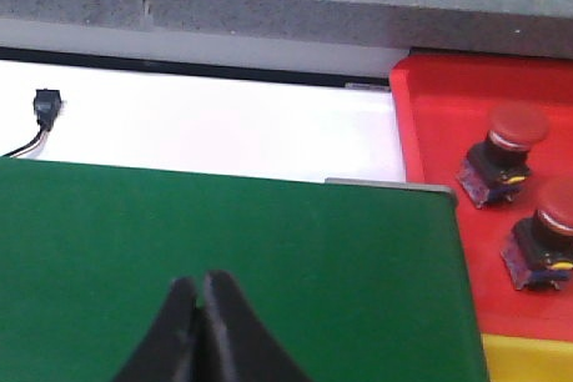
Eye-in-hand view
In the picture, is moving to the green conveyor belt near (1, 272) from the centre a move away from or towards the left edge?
Towards.
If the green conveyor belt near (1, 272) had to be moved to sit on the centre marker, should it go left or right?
Right.
